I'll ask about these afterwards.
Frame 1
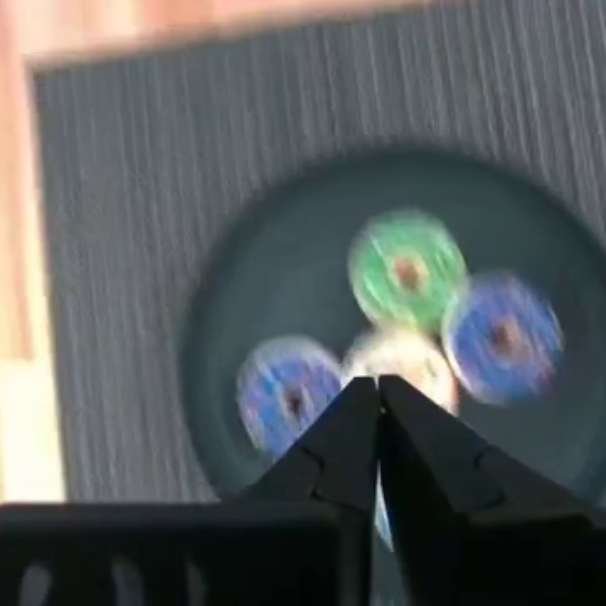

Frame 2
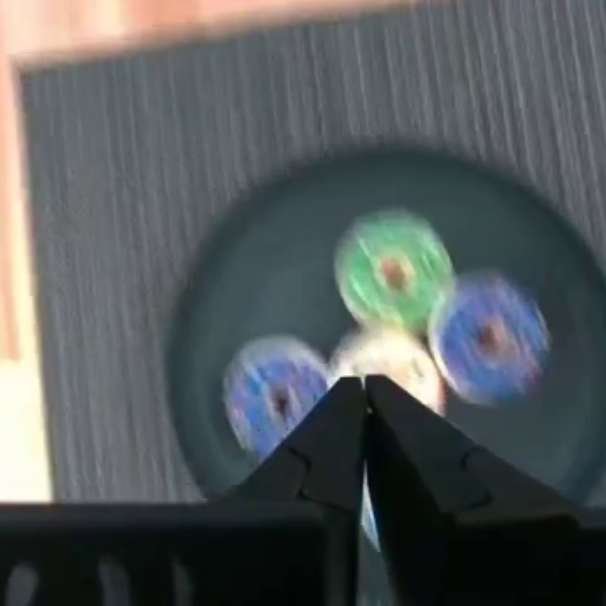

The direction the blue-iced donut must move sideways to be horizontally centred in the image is left.
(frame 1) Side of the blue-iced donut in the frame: right.
